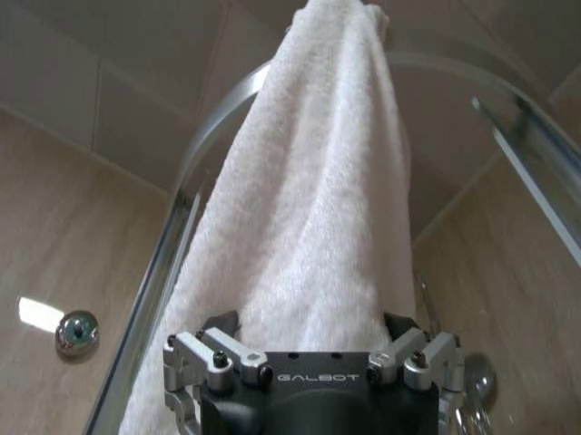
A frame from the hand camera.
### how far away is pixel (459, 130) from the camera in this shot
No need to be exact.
871 millimeters or so.

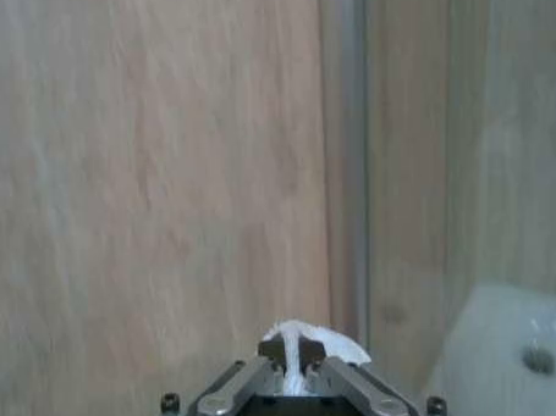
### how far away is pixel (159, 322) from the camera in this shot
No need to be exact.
288 millimeters or so.

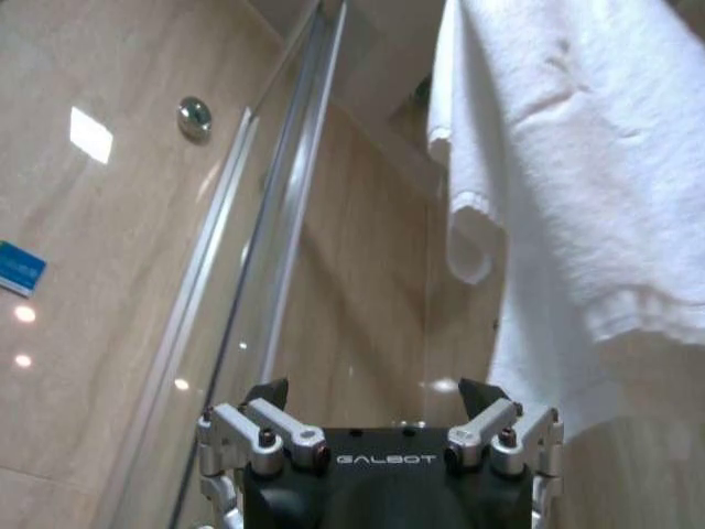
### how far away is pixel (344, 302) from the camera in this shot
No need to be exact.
1163 millimeters or so.

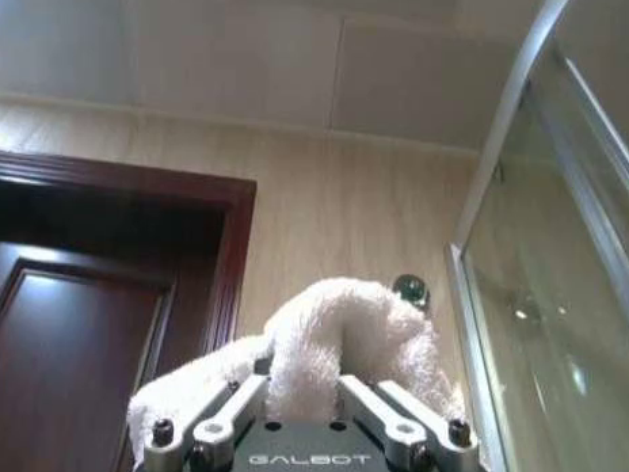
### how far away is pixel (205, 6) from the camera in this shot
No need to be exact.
1148 millimeters or so.

